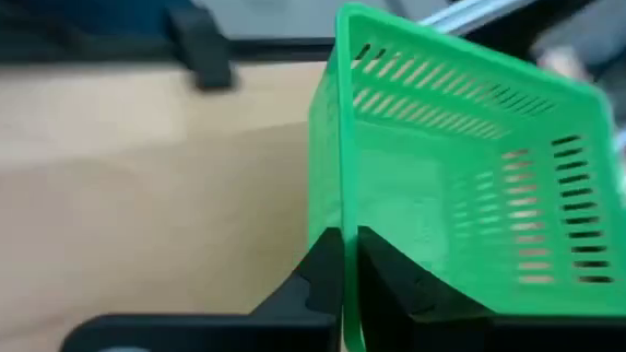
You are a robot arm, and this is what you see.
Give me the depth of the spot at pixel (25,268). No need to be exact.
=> 14 cm.
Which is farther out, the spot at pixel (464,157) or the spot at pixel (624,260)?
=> The spot at pixel (464,157).
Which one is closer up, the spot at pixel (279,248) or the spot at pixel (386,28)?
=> The spot at pixel (386,28).
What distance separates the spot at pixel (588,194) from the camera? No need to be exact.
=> 18 cm.
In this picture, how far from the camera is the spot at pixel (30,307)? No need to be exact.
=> 13 cm.
